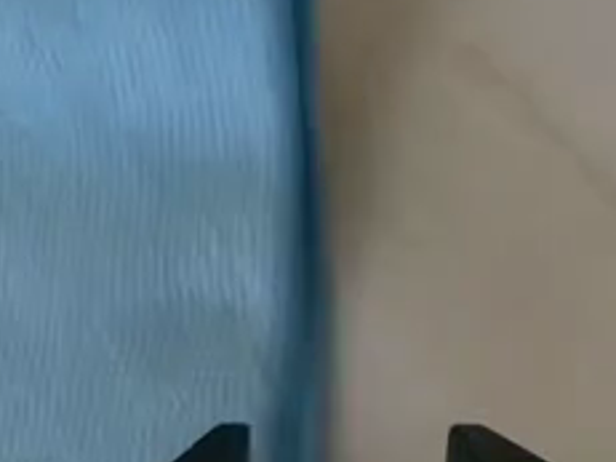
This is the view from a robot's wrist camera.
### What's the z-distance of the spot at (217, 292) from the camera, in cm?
approximately 15.3 cm

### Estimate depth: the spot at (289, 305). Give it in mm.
approximately 151 mm

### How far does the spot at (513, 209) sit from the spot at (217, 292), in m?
approximately 0.053 m

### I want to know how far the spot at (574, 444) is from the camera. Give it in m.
approximately 0.140 m

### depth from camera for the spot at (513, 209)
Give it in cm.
approximately 15.0 cm

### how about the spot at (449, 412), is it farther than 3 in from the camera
yes

